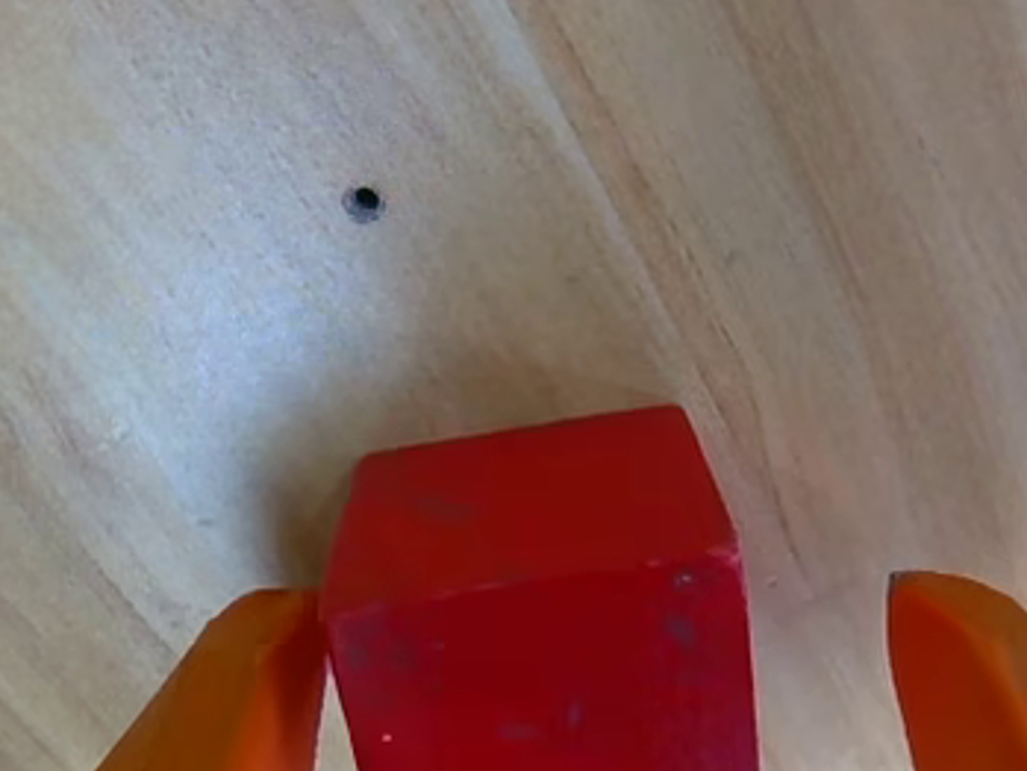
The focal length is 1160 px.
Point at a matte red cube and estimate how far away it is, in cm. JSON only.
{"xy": [534, 607], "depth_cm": 10.5}
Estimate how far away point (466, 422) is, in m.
0.141
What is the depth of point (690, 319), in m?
0.136
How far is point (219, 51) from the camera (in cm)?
12.1
